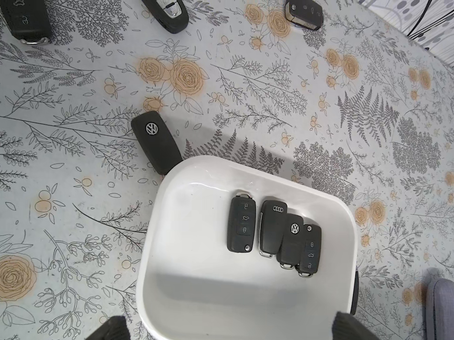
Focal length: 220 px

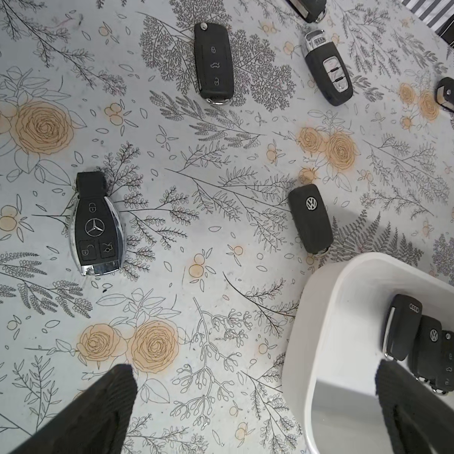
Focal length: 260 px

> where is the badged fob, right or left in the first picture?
left
